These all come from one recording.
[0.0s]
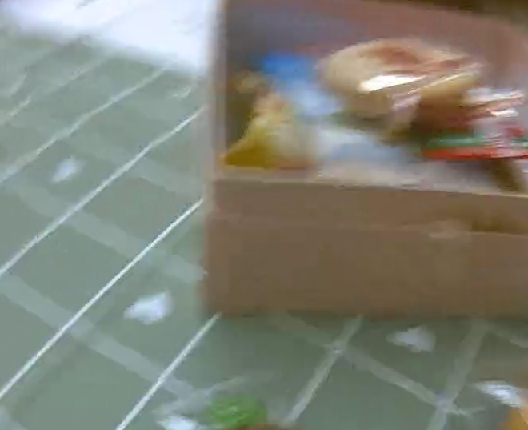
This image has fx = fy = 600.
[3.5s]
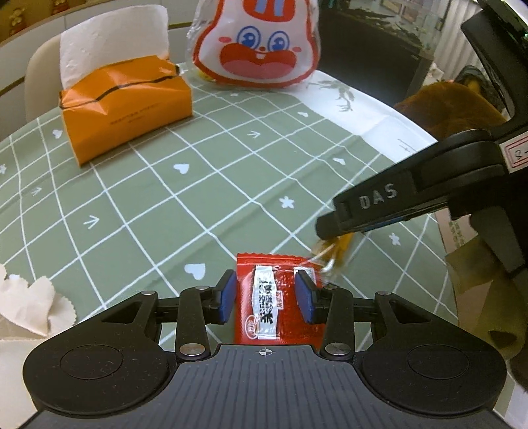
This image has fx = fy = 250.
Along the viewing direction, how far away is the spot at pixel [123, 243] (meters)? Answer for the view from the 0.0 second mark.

0.267 m

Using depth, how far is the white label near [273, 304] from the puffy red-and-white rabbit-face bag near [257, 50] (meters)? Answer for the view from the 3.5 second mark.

0.339 m

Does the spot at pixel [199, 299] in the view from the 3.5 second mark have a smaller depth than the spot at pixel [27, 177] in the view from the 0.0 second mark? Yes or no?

yes

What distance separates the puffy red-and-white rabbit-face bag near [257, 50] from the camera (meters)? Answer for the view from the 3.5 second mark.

0.302 m

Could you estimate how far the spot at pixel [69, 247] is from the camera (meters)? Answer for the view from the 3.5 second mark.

0.156 m

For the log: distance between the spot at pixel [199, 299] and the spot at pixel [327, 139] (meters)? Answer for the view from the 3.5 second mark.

0.263 m

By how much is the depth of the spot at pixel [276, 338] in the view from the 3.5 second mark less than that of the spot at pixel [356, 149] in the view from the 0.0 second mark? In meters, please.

0.134 m

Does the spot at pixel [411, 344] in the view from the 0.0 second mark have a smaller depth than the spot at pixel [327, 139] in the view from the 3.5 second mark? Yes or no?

yes

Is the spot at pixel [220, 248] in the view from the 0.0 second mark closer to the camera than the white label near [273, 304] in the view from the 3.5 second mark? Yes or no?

no

